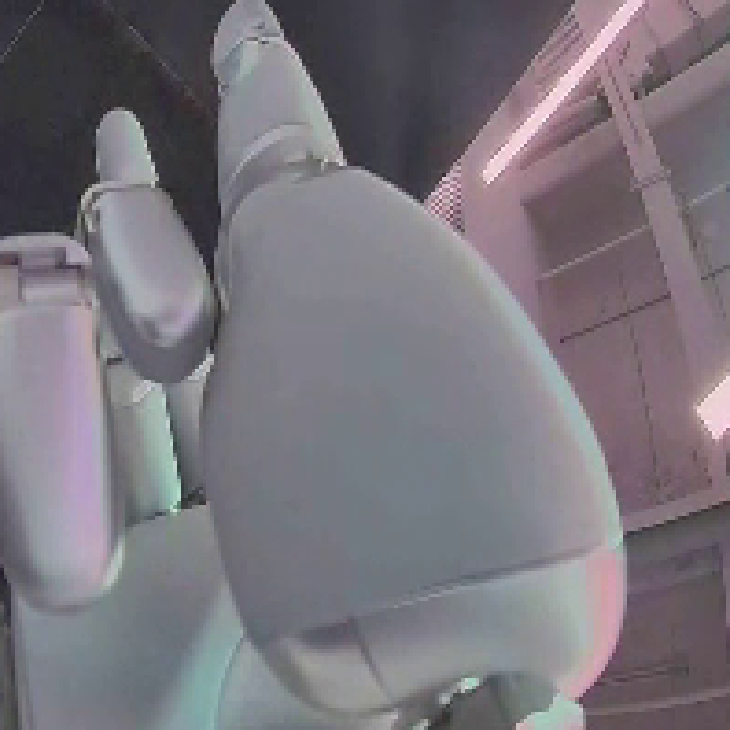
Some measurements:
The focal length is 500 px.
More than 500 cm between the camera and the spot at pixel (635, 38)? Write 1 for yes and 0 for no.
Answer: 0
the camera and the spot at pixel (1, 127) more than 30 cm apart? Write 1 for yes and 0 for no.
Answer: 1
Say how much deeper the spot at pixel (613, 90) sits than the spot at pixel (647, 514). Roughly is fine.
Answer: About 93 cm
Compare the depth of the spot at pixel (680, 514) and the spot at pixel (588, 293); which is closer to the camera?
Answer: The spot at pixel (680, 514)
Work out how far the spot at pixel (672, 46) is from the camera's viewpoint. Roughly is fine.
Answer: About 268 cm
